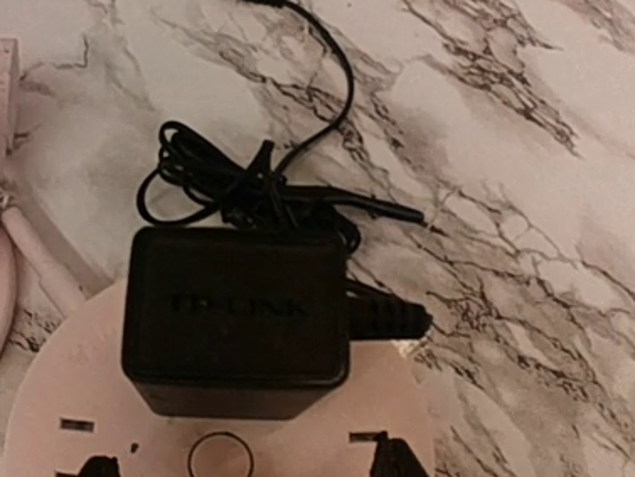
[request] What distance separates point (194, 361) from the camera?
[A] 85 mm
[B] 40 mm
[reply] [A] 85 mm
[request] Point (278, 353) — depth?
[A] 130 mm
[B] 87 mm
[reply] [B] 87 mm
[request] how far away is point (261, 48) from the camera in this shot
[A] 129 mm
[B] 210 mm
[reply] [B] 210 mm
[request] Please give distance of point (278, 353) from point (386, 90).
[A] 148 mm
[B] 86 mm
[reply] [A] 148 mm
[request] hey which is further back, point (260, 393) or point (386, 90)
[A] point (260, 393)
[B] point (386, 90)
[reply] [B] point (386, 90)
